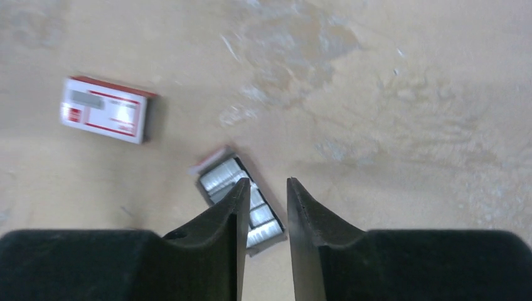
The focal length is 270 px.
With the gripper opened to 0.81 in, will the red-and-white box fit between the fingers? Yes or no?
No
